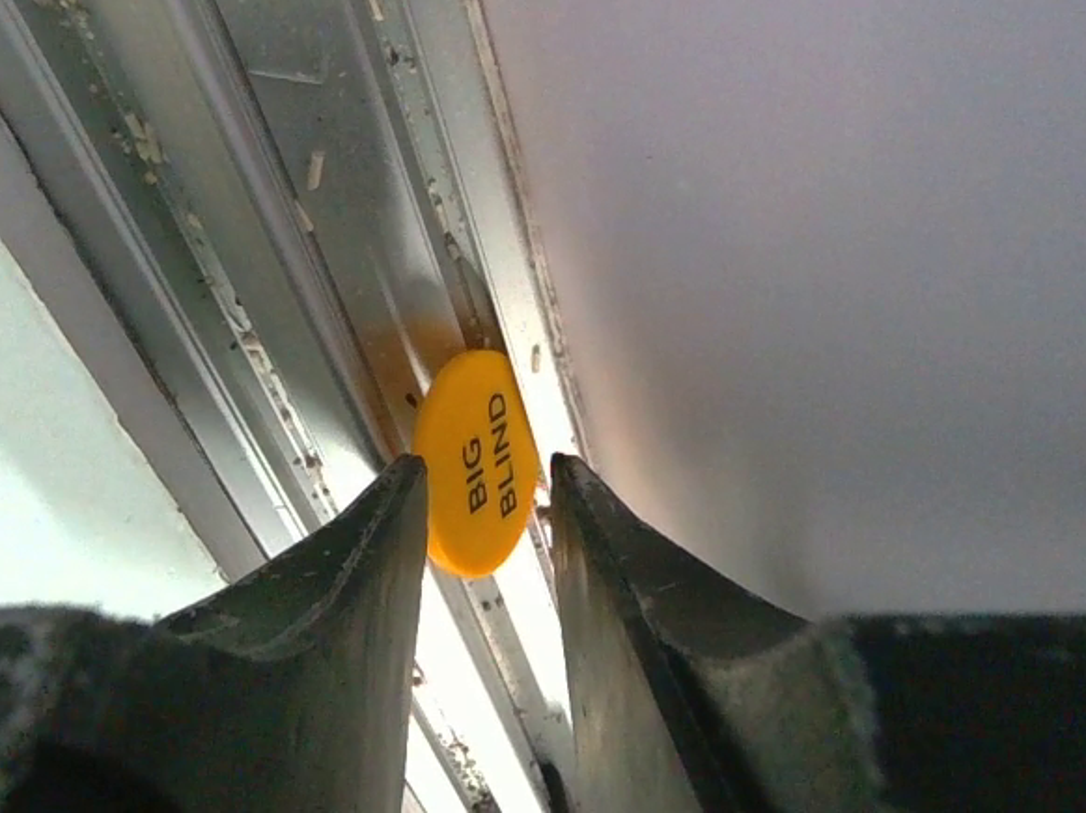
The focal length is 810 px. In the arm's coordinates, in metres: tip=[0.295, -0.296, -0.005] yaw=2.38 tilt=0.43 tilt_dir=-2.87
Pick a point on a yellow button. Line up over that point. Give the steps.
Yellow button: at (473, 431)
Where the gripper would land: (467, 415)
Offset right in the picture ≈ 0.001 m
Offset up in the picture ≈ -0.004 m
Picture right, in the arm's axes = (cos(yaw), sin(yaw)) = (cos(2.38), sin(2.38)) = (-0.724, 0.690)
Picture up, in the arm's axes = (-sin(yaw), cos(yaw)) = (-0.690, -0.724)
Move = offset right × picture right + offset up × picture up = 0.001 × (-0.724, 0.690) + (-0.004) × (-0.690, -0.724) = (0.002, 0.004) m
New position = tip + move = (0.295, -0.296) + (0.002, 0.004) = (0.297, -0.292) m
Length of the move = √(0.002² + 0.004²) = 0.004 m
Lined up before the move (within 0.02 m)? 0.004 < 0.02, so yes
